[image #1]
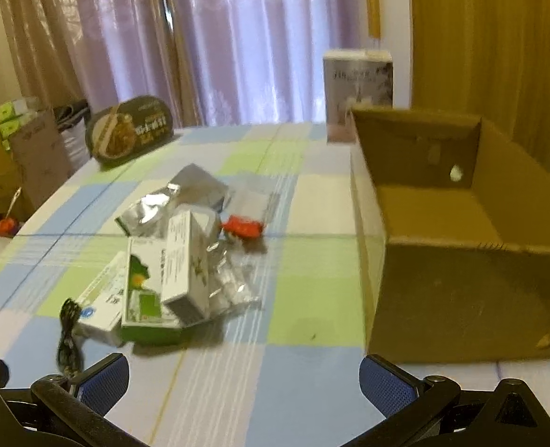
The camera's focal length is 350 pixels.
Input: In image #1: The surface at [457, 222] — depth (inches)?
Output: about 17.9in
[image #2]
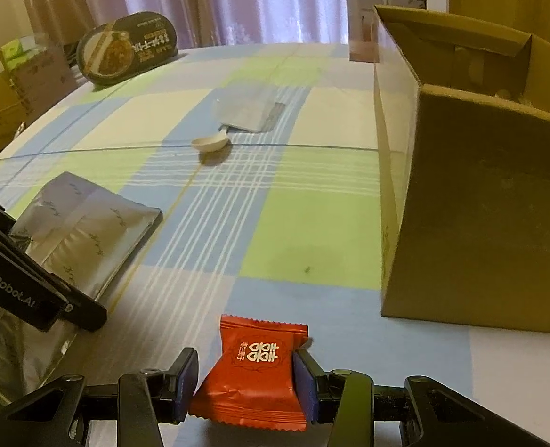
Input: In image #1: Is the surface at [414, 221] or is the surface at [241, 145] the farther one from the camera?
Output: the surface at [241, 145]
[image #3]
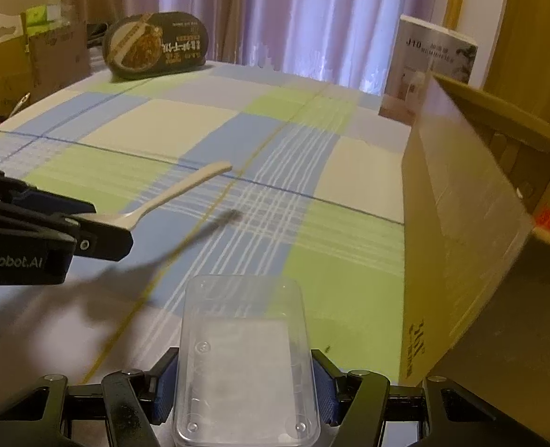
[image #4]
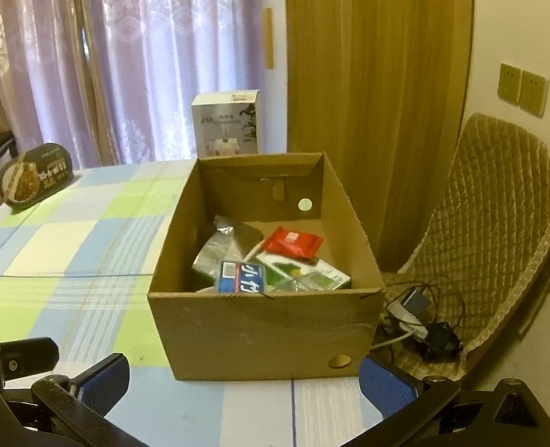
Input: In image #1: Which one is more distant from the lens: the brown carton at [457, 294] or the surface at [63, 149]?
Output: the surface at [63, 149]
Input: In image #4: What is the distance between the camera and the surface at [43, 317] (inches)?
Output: about 16.8in
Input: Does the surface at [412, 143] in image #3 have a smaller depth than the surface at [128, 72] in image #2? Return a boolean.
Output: true
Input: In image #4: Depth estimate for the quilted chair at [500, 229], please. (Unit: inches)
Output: about 25.8in
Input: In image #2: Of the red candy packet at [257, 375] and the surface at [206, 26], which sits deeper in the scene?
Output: the surface at [206, 26]
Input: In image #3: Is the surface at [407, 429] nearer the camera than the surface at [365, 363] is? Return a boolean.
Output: true
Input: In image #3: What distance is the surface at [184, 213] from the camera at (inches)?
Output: about 11.4in
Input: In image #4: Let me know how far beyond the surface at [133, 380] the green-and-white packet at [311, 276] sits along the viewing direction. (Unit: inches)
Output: about 2.7in
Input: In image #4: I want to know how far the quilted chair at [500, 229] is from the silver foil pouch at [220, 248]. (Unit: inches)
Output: about 23.4in
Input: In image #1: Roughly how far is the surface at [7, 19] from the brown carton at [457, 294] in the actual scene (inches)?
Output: about 90.2in
